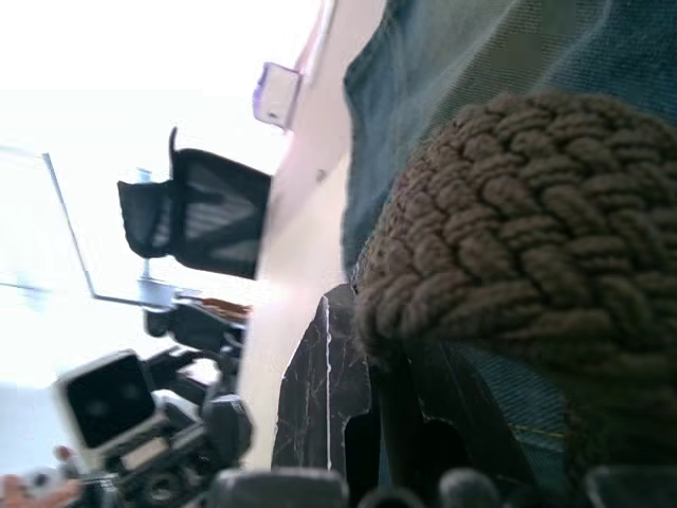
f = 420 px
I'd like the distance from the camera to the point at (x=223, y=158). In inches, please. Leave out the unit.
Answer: 38.5
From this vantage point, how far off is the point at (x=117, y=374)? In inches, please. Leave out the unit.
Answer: 8.9
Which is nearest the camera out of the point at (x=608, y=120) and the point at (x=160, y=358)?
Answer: point at (x=608, y=120)
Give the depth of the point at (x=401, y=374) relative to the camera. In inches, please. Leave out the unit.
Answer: 2.7
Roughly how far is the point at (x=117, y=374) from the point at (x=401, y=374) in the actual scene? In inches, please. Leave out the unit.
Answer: 8.3
